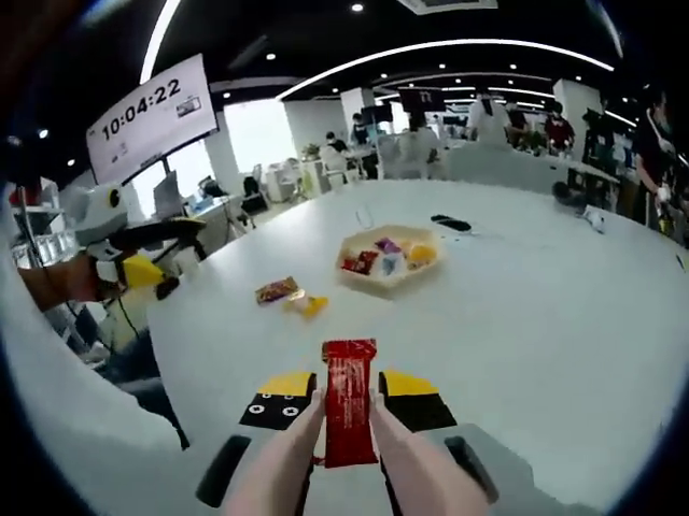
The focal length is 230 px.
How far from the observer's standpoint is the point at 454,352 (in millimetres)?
246

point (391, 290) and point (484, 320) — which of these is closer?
point (484, 320)

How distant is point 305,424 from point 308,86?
7027 millimetres

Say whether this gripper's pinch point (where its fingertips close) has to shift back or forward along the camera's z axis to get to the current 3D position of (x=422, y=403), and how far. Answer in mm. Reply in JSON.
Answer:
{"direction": "back", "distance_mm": 55}

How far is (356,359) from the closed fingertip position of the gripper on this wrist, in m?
0.008

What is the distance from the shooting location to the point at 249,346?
0.320 metres

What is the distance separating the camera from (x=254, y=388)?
25.1 cm

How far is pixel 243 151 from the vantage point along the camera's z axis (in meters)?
4.354

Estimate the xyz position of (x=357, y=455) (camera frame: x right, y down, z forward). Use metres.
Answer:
(0.004, 0.092, 0.082)

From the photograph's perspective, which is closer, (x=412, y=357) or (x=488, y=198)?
(x=412, y=357)

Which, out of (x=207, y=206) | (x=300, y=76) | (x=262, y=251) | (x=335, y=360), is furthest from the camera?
(x=300, y=76)

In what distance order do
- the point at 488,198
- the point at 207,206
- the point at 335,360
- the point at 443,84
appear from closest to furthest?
the point at 335,360 < the point at 488,198 < the point at 207,206 < the point at 443,84

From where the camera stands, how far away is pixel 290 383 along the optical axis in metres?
0.092

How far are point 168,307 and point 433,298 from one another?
64.0 cm

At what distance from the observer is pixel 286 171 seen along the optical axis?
436.3 cm

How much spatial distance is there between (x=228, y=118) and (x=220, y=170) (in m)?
1.284

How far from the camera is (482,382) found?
0.653 ft

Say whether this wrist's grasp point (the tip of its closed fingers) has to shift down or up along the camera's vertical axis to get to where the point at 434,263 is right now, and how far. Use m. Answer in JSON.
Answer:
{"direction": "up", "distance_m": 0.060}

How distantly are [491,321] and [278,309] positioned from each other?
1.140ft

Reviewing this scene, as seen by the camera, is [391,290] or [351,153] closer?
[391,290]

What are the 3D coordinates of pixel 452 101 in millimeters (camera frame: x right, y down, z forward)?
(2997, -4768, 4792)

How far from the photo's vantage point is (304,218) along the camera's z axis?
2.656 feet

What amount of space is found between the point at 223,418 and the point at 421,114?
2.568 m

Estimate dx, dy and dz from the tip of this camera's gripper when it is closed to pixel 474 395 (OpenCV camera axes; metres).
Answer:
(0.124, 0.084, 0.062)

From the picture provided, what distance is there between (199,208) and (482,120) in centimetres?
313.8

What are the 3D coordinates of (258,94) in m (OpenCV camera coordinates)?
(-2.139, -4.108, 3.954)

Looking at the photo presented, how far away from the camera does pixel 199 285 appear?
53.6cm
